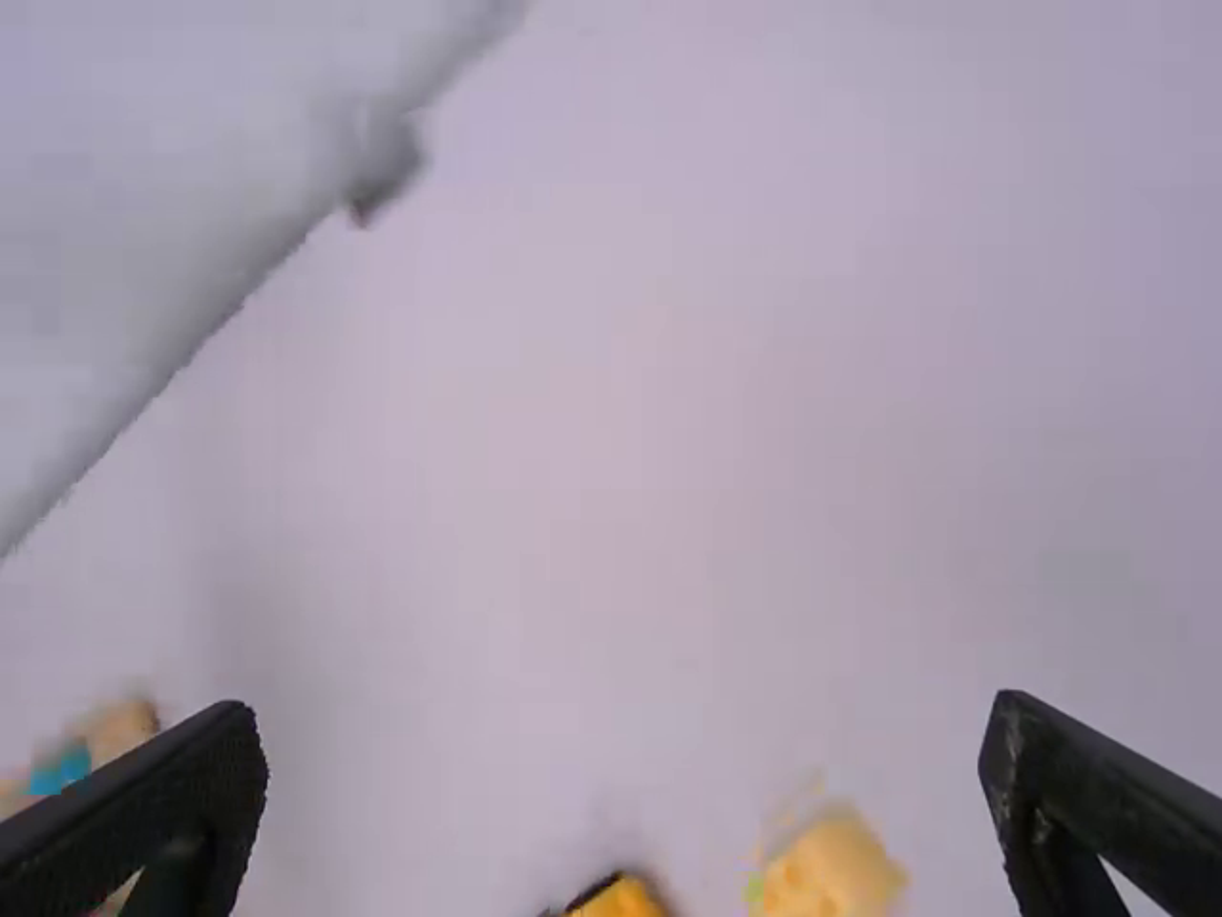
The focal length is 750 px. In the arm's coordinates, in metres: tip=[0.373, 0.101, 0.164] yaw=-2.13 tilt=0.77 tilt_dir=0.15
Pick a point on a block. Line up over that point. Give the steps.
Block: pixel (833, 872)
Spot straight below the gripper: (928, 614)
Gap right in the image ~ -0.038 m
Gap up in the image ~ -0.096 m
Image right, in the arm's axes = (cos(yaw), sin(yaw)) = (cos(-2.13), sin(-2.13)) = (-0.531, -0.848)
Image up, in the arm's axes = (-sin(yaw), cos(yaw)) = (0.848, -0.531)
Move = gap right * image right + gap up * image up = -0.038 * (-0.531, -0.848) + (-0.096) * (0.848, -0.531) = (-0.061, 0.083) m
New position = tip + move = (0.373, 0.101) + (-0.061, 0.083) = (0.312, 0.184) m
Length of the move = sqrt((-0.061)**2 + 0.083**2) = 0.103 m
Already lined up (within 0.02 m)? 0.103 >= 0.02, so no
